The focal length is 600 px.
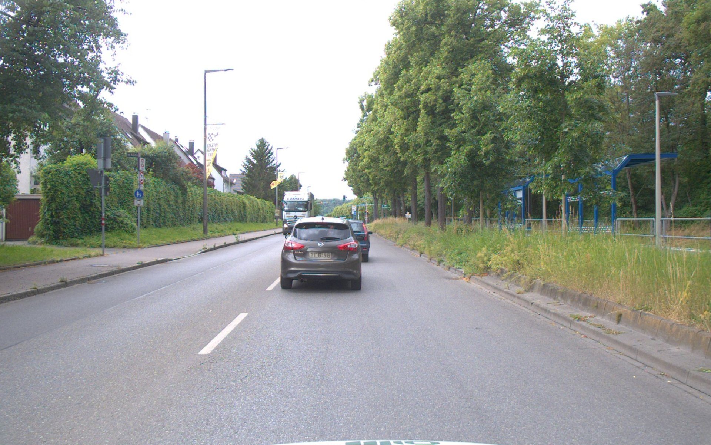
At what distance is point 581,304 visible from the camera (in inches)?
384

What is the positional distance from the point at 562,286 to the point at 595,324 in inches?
95.2

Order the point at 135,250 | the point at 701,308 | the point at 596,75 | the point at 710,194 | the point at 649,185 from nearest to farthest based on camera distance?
the point at 701,308 → the point at 596,75 → the point at 135,250 → the point at 710,194 → the point at 649,185

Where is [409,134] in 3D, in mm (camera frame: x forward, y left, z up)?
(32500, -2631, 4398)

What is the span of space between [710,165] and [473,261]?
26693mm

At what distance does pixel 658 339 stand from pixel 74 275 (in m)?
14.0

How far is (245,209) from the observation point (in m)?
66.8

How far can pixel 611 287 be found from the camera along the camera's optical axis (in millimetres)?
9192

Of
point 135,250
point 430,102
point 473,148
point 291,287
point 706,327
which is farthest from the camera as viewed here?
point 430,102

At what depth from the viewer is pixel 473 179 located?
2385 cm

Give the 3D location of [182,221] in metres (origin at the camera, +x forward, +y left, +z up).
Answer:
(41.93, 12.53, -0.17)

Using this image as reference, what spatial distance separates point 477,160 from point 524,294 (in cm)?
1184

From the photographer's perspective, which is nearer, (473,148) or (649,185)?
(473,148)

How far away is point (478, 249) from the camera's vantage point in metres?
16.5

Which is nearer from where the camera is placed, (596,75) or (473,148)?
(596,75)

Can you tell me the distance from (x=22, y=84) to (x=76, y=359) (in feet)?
35.0

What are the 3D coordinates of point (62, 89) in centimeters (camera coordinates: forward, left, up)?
(1790, 895, 370)

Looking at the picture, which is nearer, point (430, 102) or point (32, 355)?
point (32, 355)

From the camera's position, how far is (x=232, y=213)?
6106 cm

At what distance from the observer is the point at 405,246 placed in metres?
33.1

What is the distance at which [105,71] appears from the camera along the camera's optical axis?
60.1ft

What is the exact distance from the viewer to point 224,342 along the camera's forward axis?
24.6ft

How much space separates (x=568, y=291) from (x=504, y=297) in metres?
2.01
